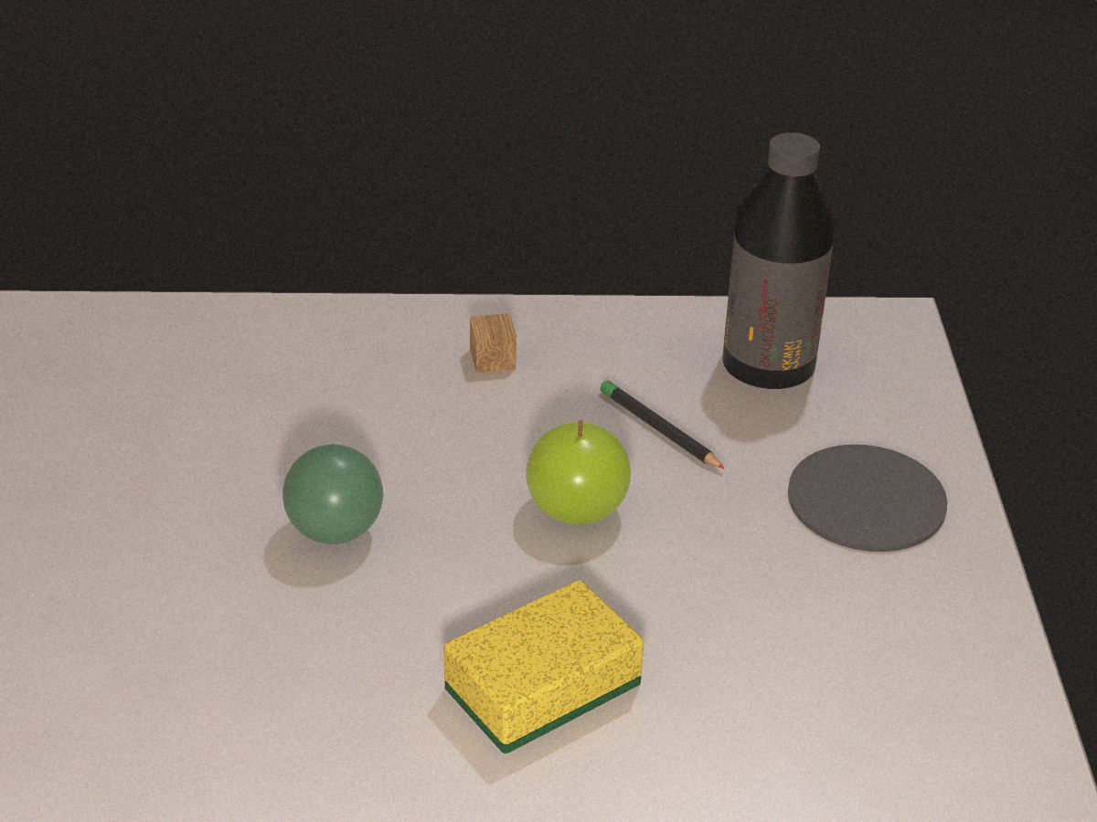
From where this photo was taken, how far away is the sponge @ x=542, y=665 in centimeters? No need to be exact.
Approx. 92 cm.
quick q: the ball @ x=333, y=494 under 200 cm from the cam? True or false?
True.
Now find how far the cube @ x=493, y=342 is from the sponge @ x=542, y=665. I need it in centimeters. No need to be exact.
Approx. 30 cm.
